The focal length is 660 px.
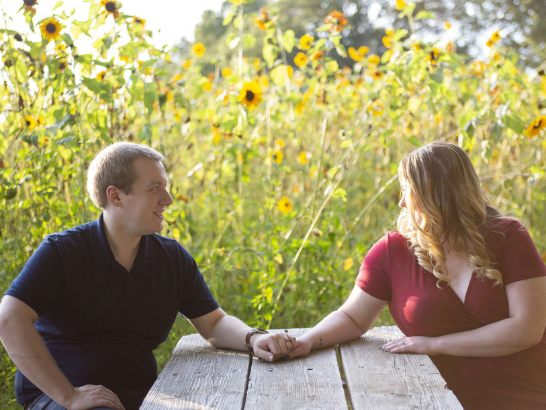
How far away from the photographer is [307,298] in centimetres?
319

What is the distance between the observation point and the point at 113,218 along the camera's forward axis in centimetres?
196

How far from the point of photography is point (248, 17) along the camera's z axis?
3200 mm

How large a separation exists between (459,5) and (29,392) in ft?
78.2

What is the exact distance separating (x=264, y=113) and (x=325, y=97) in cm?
48

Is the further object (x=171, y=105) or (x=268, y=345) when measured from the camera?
(x=171, y=105)

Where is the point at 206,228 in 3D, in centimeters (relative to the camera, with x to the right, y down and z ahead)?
(-37, 13, 371)

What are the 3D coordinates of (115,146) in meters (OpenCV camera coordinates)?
(-0.47, -0.17, 1.99)

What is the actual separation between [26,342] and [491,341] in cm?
123

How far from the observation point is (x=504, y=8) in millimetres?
18113

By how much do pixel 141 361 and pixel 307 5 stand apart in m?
23.0

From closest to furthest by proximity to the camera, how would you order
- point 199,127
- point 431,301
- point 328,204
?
point 431,301 < point 328,204 < point 199,127

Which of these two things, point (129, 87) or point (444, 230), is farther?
point (129, 87)

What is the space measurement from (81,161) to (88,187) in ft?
1.22

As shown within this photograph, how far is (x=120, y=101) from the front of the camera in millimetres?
3242

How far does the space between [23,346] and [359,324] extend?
0.95m

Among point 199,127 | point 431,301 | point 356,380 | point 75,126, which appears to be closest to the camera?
point 356,380

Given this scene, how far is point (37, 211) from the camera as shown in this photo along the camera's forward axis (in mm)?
2704

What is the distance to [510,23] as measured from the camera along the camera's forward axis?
1750cm

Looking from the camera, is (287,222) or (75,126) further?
(287,222)

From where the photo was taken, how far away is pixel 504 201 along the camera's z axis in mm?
3647

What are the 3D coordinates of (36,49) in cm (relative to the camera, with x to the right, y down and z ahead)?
(-89, -59, 253)

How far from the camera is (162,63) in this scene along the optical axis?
4600 millimetres
